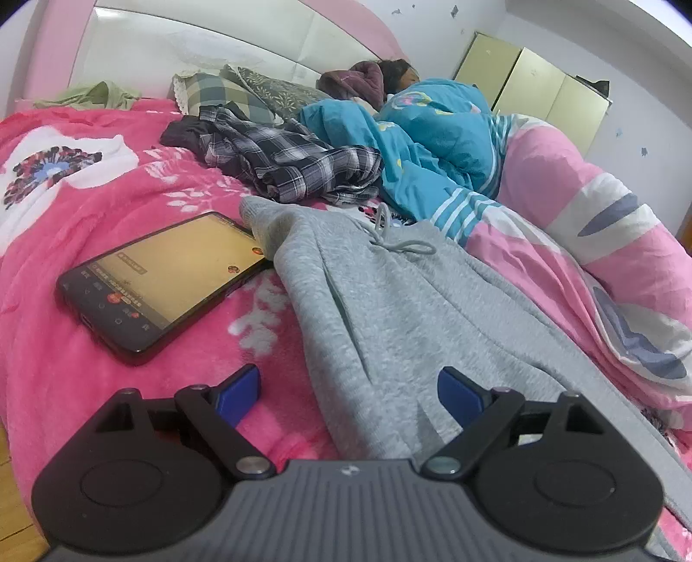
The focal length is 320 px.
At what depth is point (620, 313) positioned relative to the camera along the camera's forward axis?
0.399 m

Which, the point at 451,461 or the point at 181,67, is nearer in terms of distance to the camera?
the point at 451,461

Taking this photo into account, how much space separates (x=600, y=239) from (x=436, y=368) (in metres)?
0.452

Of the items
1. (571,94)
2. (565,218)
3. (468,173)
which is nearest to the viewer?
(565,218)

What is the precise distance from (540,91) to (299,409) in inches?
92.35

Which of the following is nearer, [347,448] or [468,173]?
[347,448]

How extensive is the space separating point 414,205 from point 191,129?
1.264ft

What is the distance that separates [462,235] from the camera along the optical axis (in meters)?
0.509

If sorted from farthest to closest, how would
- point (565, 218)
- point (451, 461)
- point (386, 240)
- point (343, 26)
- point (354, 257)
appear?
point (343, 26)
point (565, 218)
point (386, 240)
point (354, 257)
point (451, 461)

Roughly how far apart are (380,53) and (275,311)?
1.327 metres

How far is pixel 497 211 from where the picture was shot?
51.8 centimetres

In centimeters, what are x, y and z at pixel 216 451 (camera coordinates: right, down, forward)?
(-3.1, 3.6, 6.3)

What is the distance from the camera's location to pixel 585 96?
1385 mm

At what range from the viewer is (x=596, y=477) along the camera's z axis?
0.044 m

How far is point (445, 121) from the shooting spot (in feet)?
2.271

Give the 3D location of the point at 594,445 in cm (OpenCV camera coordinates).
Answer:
(5.8, 3.6, 5.3)

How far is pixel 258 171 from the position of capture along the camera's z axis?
1.178 feet

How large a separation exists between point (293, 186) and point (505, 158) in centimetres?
57.8

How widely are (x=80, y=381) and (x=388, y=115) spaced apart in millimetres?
898

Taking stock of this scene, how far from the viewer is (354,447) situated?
0.115 metres

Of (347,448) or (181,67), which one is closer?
(347,448)

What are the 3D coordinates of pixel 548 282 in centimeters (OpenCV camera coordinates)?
(32.8, -2.0, 45.8)

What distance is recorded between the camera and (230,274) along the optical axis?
199 millimetres
